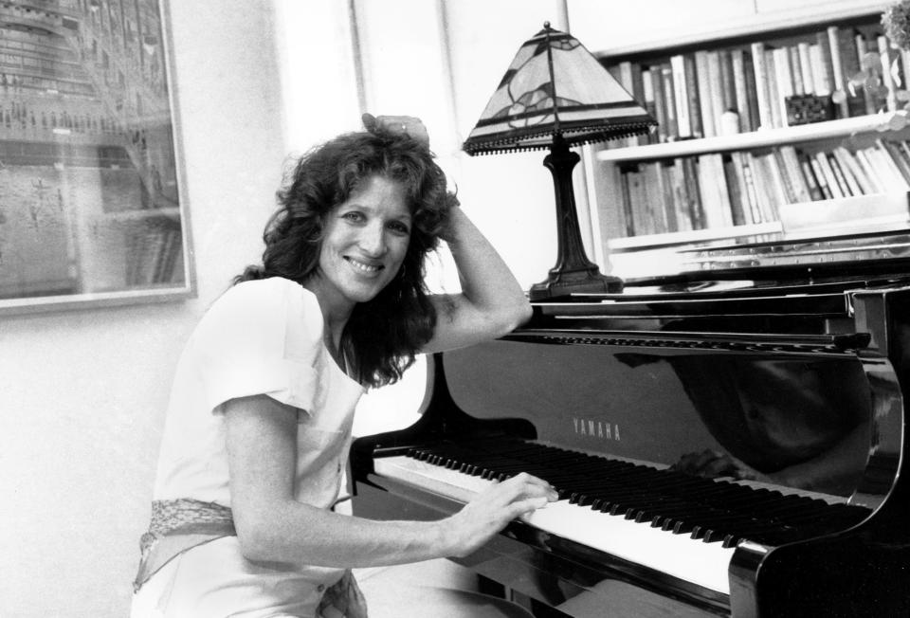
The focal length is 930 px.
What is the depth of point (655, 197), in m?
3.412
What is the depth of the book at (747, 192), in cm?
327.7
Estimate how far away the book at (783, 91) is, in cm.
317.2
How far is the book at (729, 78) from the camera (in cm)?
324.6
